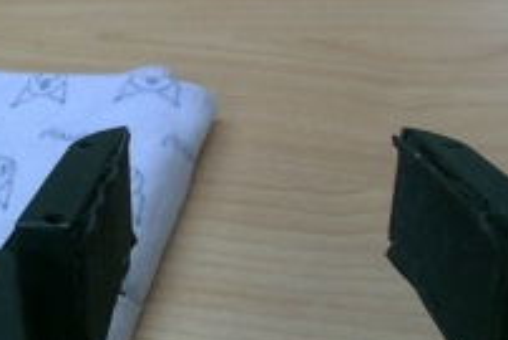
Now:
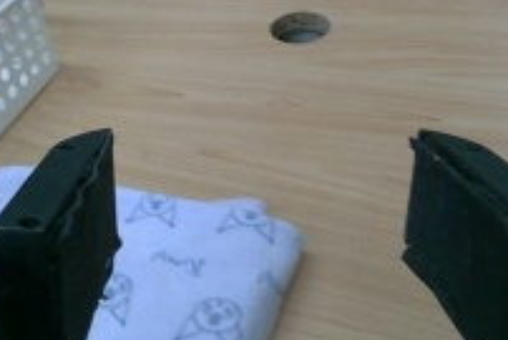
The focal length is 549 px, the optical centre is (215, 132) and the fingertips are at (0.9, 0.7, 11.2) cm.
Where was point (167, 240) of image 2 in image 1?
[57, 117]
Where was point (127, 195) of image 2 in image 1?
[11, 79]
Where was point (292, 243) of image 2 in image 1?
[201, 104]
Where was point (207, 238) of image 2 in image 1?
[103, 108]
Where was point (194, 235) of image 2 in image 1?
[89, 107]
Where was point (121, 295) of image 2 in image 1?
[3, 178]
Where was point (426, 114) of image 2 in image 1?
out of view
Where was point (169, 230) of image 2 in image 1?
[60, 107]
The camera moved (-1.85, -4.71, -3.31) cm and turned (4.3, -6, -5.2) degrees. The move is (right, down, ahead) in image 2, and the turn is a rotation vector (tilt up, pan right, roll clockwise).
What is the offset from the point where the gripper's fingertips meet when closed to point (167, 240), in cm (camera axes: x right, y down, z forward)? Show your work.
In image 1: (57, 117)
Lens distortion: small
Corrected for the turn = (57, 117) rotated by (-4.3, 6, 5.2) degrees = (118, 147)
Parallax in y = 147 - 240 = -93 px
Pixels from centre = 147 - 132 = 15 px
Depth = (focal length · move down - pixels from centre · move ahead) / parallax = (549 · (-4.71) - 15 · (-3.31)) / (-93) = (-2585.79 - (-49.65)) / (-93) = -2536.14 / (-93) = 27.3 cm
Right of the camera = (x - centre x) · depth / focal length = (167 - 215) · 27.3 / 549 = -2.4 cm
Down from the camera = (y - centre y) · depth / focal length = (240 - 132) · 27.3 / 549 = 5.4 cm
From the fingertips = (right, down, depth) - fingertips = (-2.4, 5.4, 27.3) - (0.9, 0.7, 11.2) = (-3.3, 4.7, 16.1) cm
If I closed now, would that point be between the fingertips? no
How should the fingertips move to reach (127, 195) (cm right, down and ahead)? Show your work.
In image 1: (11, 79)
Lens distortion: small
Corrected for the turn = (11, 79) rotated by (-4.3, 6, 5.2) degrees = (79, 106)
Parallax in y = 106 - 195 = -89 px
Pixels from centre = 106 - 132 = -26 px
Depth = (focal length · move down - pixels from centre · move ahead) / parallax = (549 · (-4.71) - (-26) · (-3.31)) / (-89) = (-2585.79 - 86.06) / (-89) = -2671.85 / (-89) = 30.0 cm
Right of the camera = (x - centre x) · depth / focal length = (127 - 215) · 30.0 / 549 = -4.8 cm
Down from the camera = (y - centre y) · depth / focal length = (195 - 132) · 30.0 / 549 = 3.4 cm
From the fingertips = (right, down, depth) - fingertips = (-4.8, 3.4, 30.0) - (0.9, 0.7, 11.2) = (-5.7, 2.7, 18.8) cm
If I closed now, would that point be between the fingertips? no
